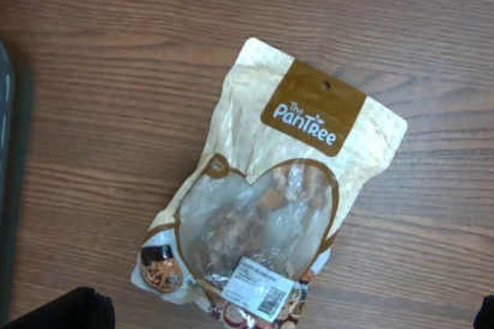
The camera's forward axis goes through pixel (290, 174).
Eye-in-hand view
pos of the white barcode label relative to cam, x right, y down, z forward, in inches
[-1.0, 3.6, 12.1]
From the gripper camera's point of view, where exactly is the snack pouch? Please answer with x, y, z in inches using the axes x right, y down, z forward.
[0.5, -1.2, 12.1]
